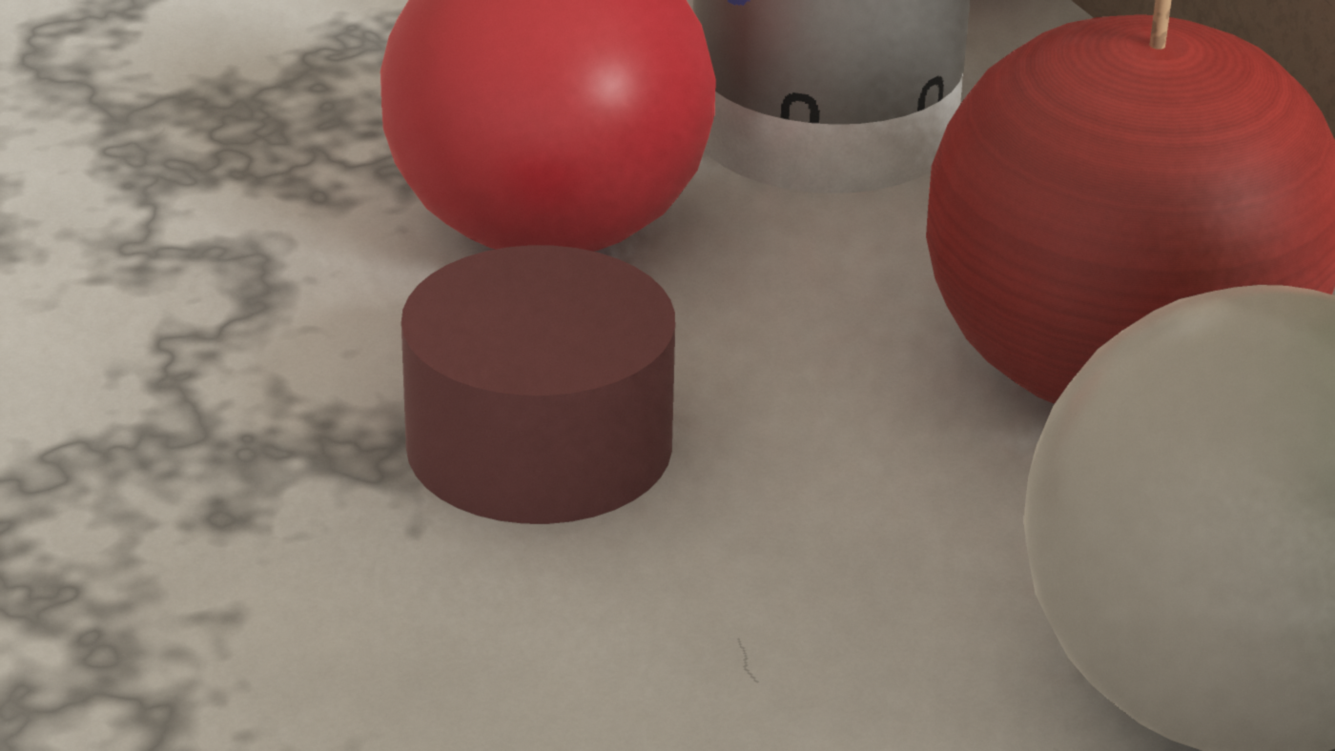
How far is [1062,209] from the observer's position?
44.4cm

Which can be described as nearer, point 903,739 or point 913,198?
point 903,739

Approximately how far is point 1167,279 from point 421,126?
0.134 meters

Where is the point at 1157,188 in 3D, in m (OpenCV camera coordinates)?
(0.076, -0.029, 0.440)

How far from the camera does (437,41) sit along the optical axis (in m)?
0.491

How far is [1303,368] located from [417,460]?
15.1 cm

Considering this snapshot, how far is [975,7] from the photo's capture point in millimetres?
607

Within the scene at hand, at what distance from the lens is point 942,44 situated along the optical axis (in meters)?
0.533

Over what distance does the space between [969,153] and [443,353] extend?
0.296 ft

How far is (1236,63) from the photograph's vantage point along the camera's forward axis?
1.494 ft

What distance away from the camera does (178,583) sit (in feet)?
1.443

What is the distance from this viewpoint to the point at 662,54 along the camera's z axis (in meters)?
0.493

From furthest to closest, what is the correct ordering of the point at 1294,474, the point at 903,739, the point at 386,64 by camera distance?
the point at 386,64 → the point at 903,739 → the point at 1294,474

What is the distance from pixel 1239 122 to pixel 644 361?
0.100 meters

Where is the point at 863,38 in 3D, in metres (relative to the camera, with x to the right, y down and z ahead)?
(0.036, -0.062, 0.523)

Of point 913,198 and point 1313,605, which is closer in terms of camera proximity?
point 1313,605

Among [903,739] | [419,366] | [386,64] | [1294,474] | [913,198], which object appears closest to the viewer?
[1294,474]

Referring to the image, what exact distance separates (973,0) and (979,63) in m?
0.028

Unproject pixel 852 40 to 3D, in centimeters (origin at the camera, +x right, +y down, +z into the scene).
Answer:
(3.4, -6.2, 52.3)

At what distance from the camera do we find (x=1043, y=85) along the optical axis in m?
0.454

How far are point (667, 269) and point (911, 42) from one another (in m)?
0.063

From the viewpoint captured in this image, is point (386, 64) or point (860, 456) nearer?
point (860, 456)

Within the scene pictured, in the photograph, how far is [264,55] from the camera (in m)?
0.582
